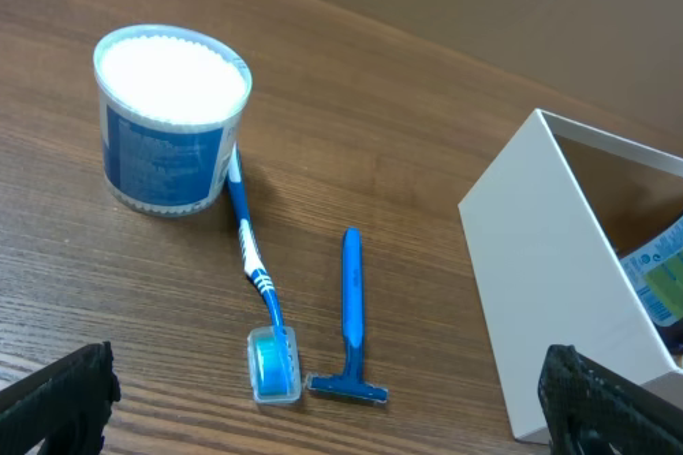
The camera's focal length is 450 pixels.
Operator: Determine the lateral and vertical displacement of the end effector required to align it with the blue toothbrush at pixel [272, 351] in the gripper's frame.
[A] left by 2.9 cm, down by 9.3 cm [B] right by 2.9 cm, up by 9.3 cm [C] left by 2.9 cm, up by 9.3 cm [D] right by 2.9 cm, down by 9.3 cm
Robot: [A] left by 2.9 cm, down by 9.3 cm
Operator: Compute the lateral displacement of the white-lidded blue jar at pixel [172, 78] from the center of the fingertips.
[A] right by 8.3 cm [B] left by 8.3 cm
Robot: [B] left by 8.3 cm
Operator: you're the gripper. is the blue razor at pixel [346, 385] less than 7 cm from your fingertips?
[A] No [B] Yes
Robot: [A] No
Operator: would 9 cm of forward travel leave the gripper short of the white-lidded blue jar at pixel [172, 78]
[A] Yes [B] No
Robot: [A] Yes
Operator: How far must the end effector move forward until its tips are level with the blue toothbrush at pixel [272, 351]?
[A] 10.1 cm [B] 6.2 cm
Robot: [A] 10.1 cm
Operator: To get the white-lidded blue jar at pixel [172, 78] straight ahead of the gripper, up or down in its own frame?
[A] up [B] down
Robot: [A] up
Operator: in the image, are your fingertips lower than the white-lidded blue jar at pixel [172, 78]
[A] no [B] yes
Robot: [B] yes
